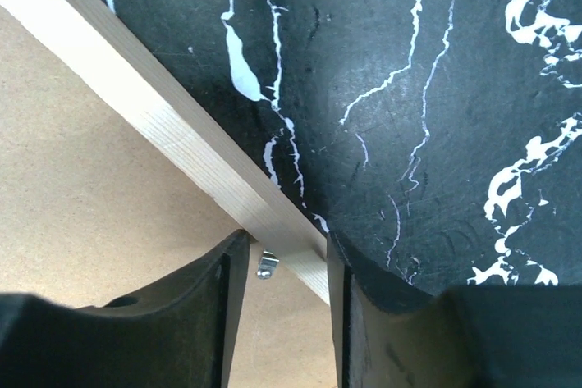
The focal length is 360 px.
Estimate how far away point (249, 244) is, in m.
0.149
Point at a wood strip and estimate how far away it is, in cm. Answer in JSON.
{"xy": [70, 20], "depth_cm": 9.9}
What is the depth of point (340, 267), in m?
0.100
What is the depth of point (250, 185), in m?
0.130
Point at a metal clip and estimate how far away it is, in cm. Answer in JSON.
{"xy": [268, 260], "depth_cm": 15.8}
